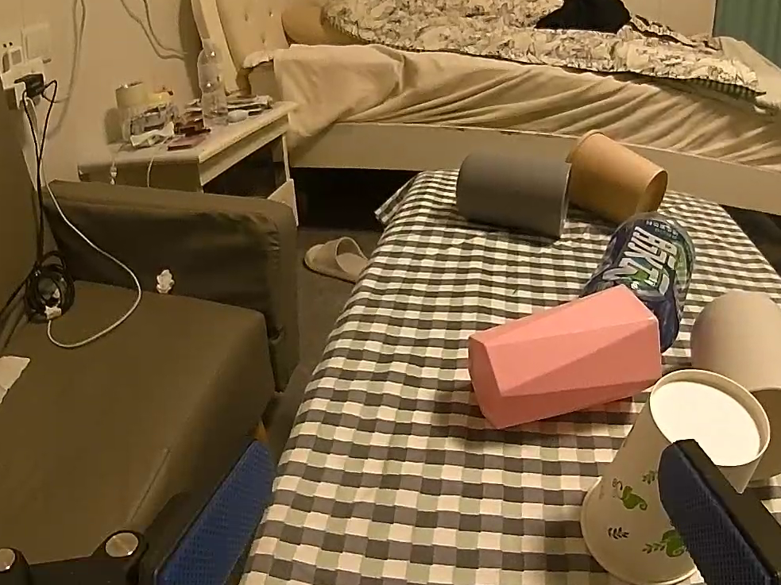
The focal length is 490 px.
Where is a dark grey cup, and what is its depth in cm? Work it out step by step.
Location: (515, 195)
Edge pixels: (456, 188), (568, 201)
Size in the image = √((568 − 456)² + (201 − 188)²) = 113 px
Physical size ≈ 10.1 cm
Distance = focal length × physical size ÷ size in the image = 490 × 10.1 ÷ 113 = 43.8 cm
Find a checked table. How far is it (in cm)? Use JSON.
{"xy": [451, 525], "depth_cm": 20.8}
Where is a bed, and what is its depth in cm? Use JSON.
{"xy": [547, 96], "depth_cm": 120.6}
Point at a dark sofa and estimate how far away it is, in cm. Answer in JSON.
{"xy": [46, 366], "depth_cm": 52.1}
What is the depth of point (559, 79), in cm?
118.0
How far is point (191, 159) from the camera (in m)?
0.818
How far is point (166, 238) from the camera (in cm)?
67.4
